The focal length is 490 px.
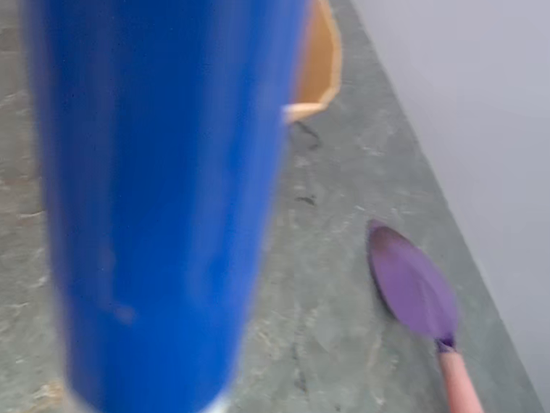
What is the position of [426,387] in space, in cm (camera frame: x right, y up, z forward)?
(11.4, -13.8, 47.5)

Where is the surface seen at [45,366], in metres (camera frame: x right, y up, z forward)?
(-0.110, -0.074, 0.223)

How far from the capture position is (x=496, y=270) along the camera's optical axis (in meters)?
0.68

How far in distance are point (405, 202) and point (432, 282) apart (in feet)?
0.36

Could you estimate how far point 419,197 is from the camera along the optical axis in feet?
1.98

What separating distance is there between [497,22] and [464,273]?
26.9 cm

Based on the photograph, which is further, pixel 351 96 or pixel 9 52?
pixel 351 96

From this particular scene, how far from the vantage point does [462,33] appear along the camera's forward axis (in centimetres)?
66.4

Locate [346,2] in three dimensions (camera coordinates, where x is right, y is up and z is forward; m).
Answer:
(0.083, 0.242, 0.662)

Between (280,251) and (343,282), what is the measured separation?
0.235ft

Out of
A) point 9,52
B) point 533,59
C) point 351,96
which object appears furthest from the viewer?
point 533,59

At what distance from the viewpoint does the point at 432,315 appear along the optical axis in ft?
1.55

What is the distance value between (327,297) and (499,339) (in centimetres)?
28.0

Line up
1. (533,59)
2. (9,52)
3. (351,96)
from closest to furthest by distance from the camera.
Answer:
(9,52), (351,96), (533,59)

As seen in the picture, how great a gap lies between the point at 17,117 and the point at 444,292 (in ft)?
1.27

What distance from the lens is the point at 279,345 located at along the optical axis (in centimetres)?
35.7

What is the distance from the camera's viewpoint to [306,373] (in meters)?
0.37

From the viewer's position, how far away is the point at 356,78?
0.60 meters

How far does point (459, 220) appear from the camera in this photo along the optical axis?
26.89 inches

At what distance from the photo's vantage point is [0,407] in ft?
0.66

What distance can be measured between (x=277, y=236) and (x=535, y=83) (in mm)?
389
